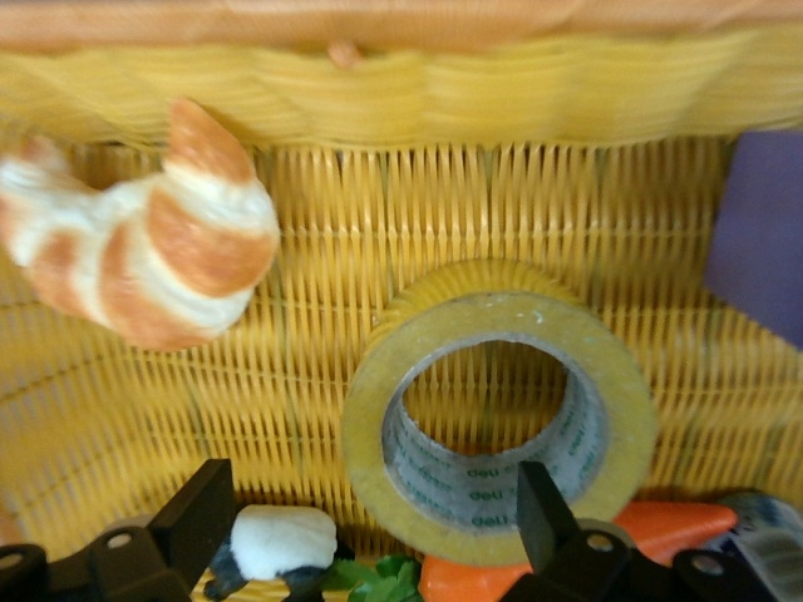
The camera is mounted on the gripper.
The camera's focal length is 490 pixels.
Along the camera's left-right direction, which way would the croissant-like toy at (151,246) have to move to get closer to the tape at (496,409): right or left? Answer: right
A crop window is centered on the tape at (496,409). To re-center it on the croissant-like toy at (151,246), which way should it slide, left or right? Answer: left
